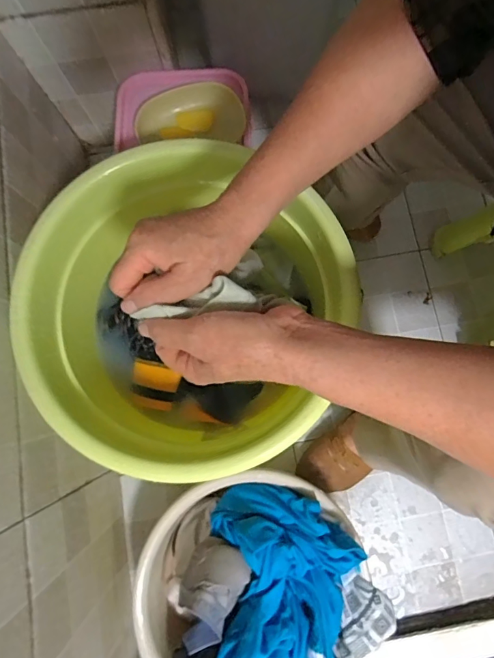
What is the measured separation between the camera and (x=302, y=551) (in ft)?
1.89

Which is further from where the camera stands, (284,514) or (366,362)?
(284,514)

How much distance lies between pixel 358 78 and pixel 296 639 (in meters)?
0.61

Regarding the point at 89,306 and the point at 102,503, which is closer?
the point at 102,503

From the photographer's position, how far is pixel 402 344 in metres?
0.28

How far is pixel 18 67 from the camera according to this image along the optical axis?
589 millimetres

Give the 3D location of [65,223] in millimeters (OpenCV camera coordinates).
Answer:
(-200, -119, 465)

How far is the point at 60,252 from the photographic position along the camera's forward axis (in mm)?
474

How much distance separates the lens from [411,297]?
0.76 m

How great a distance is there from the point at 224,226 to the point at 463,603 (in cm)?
74.2

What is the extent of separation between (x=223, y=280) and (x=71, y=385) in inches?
10.26

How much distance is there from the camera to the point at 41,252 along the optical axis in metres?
0.45

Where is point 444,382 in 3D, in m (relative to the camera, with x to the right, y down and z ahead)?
(0.121, 0.032, 0.253)

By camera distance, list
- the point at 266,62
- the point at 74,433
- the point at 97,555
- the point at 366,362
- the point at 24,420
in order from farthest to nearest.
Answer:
1. the point at 266,62
2. the point at 97,555
3. the point at 24,420
4. the point at 74,433
5. the point at 366,362

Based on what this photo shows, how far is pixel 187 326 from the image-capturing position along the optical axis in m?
0.28

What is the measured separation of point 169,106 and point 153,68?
0.13 metres

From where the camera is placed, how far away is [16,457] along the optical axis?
1.474ft

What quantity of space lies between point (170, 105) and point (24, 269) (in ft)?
1.04

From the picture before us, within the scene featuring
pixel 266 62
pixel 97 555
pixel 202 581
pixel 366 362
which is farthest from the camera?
pixel 266 62

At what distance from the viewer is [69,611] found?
51.0 cm

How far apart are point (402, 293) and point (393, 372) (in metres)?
0.54

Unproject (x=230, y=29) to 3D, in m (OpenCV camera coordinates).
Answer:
(-0.025, -0.499, 0.671)
